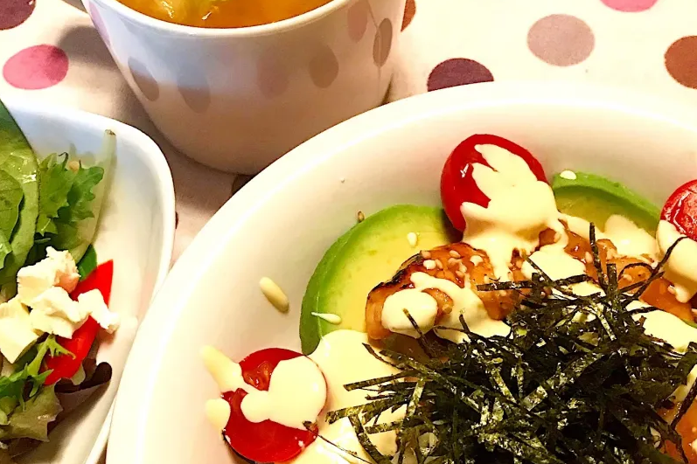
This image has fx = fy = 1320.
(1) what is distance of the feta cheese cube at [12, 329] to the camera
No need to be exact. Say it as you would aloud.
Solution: thirty-three centimetres
